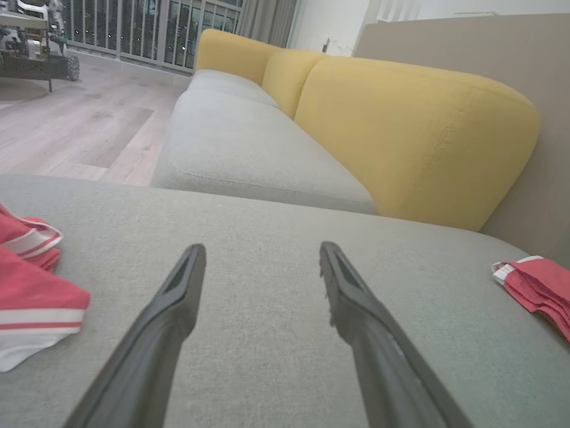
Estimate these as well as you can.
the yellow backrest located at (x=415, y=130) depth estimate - 0.757 meters
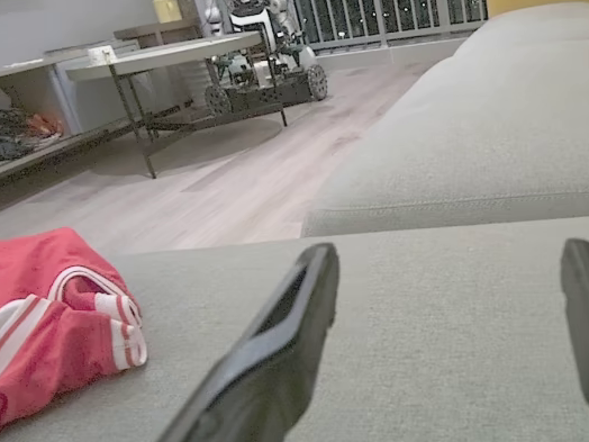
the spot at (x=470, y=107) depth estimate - 0.907 meters
